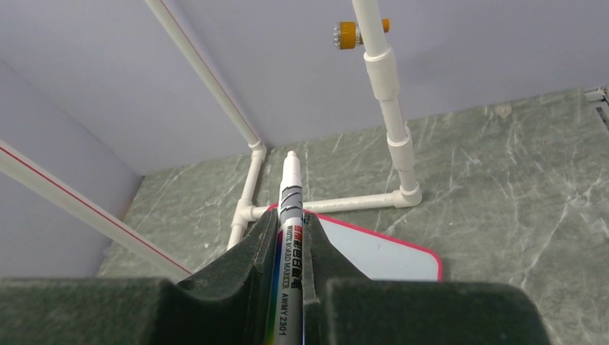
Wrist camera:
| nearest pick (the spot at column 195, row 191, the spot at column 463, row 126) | The spot at column 463, row 126 |
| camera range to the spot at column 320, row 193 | 75.1 cm |
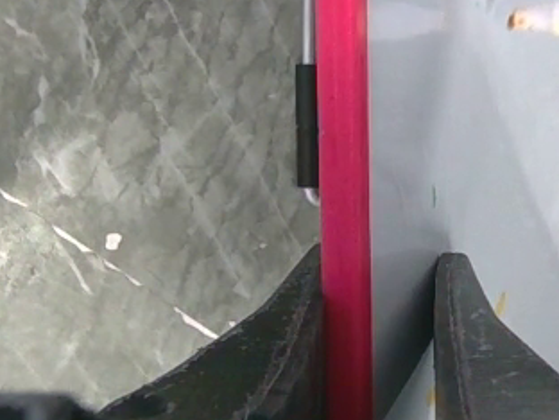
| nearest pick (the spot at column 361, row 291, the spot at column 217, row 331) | The spot at column 361, row 291 |
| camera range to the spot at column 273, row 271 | 34.2 cm |
